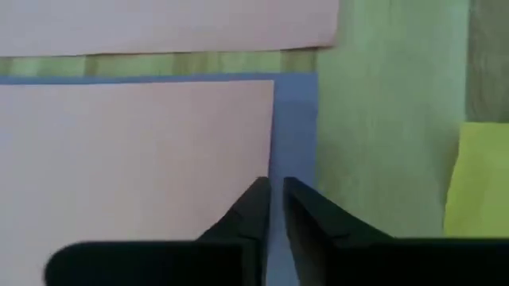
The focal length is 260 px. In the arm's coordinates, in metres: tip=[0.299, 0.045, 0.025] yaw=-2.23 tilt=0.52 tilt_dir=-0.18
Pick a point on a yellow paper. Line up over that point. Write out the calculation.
Yellow paper: at (478, 197)
Where the gripper would land: (292, 186)
Gap right in the picture ≈ 0.091 m
Gap up in the picture ≈ -0.004 m
Picture right, in the arm's axes = (cos(yaw), sin(yaw)) = (cos(-2.23), sin(-2.23)) = (-0.612, -0.790)
Picture up, in the arm's axes = (-sin(yaw), cos(yaw)) = (0.790, -0.612)
Move = gap right · picture right + gap up · picture up = 0.091 · (-0.612, -0.790) + (-0.004) · (0.790, -0.612) = (-0.059, -0.069) m
New position = tip + move = (0.299, 0.045) + (-0.059, -0.069) = (0.240, -0.024) m
Distance to move = √((-0.059)² + (-0.069)²) = 0.091 m
Lined up before the move (within 0.02 m)? 0.091 ≥ 0.02, so no
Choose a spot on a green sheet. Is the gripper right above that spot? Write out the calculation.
Green sheet: at (391, 71)
Where the gripper would land: (292, 186)
Gap right in the picture ≈ 0.057 m
Gap up in the picture ≈ 0.064 m
Picture right, in the arm's axes = (cos(yaw), sin(yaw)) = (cos(-2.23), sin(-2.23)) = (-0.612, -0.790)
Picture up, in the arm's axes = (-sin(yaw), cos(yaw)) = (0.790, -0.612)
Move = gap right · picture right + gap up · picture up = 0.057 · (-0.612, -0.790) + 0.064 · (0.790, -0.612) = (0.016, -0.084) m
New position = tip + move = (0.299, 0.045) + (0.016, -0.084) = (0.315, -0.039) m
Distance to move = √(0.016² + (-0.084)²) = 0.086 m
Lined up (within 0.02 m)? 0.086 ≥ 0.02, so no
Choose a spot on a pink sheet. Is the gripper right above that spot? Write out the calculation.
Pink sheet: at (246, 23)
Where the gripper would land: (292, 186)
Gap right in the picture ≈ -0.027 m
Gap up in the picture ≈ 0.103 m
Picture right, in the arm's axes = (cos(yaw), sin(yaw)) = (cos(-2.23), sin(-2.23)) = (-0.612, -0.790)
Picture up, in the arm's axes = (-sin(yaw), cos(yaw)) = (0.790, -0.612)
Move = gap right · picture right + gap up · picture up = -0.027 · (-0.612, -0.790) + 0.103 · (0.790, -0.612) = (0.098, -0.042) m
New position = tip + move = (0.299, 0.045) + (0.098, -0.042) = (0.397, 0.003) m
Distance to move = √(0.098² + (-0.042)²) = 0.107 m
Lined up (within 0.02 m)? 0.107 ≥ 0.02, so no
